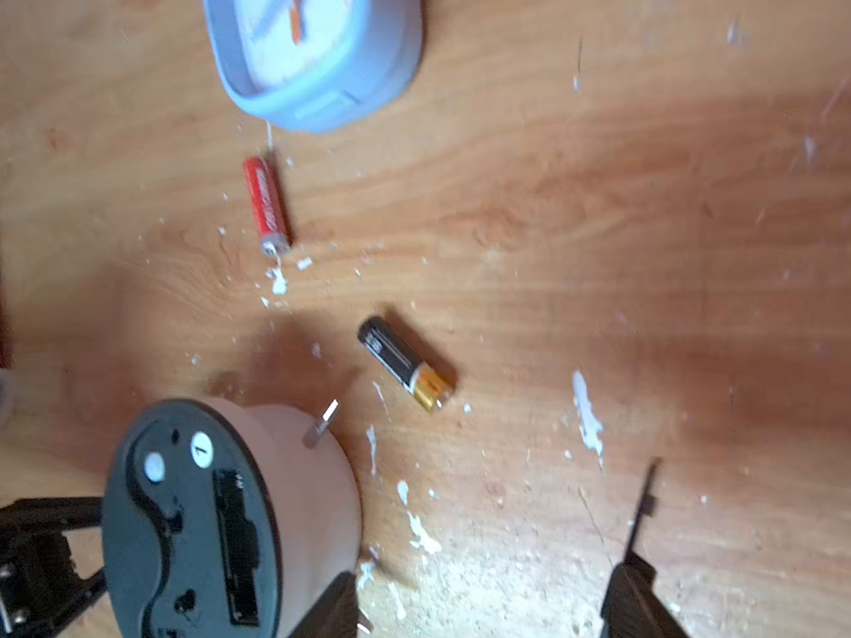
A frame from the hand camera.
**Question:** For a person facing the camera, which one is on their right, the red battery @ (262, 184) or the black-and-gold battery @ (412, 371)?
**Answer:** the red battery

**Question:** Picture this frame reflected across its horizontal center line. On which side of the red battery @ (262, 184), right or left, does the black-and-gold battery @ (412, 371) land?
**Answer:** right

